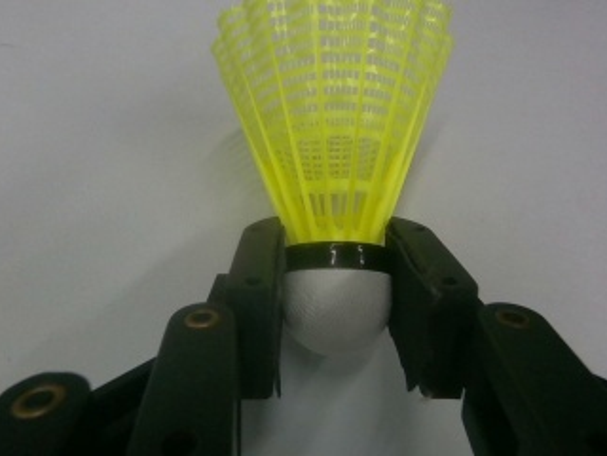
the spot at (x=446, y=426) range from camera - 10 centimeters
the spot at (x=118, y=124) range from camera - 13 centimeters
the spot at (x=545, y=291) range from camera - 13 centimeters
the spot at (x=334, y=344) range from camera - 8 centimeters
the spot at (x=257, y=411) range from camera - 10 centimeters
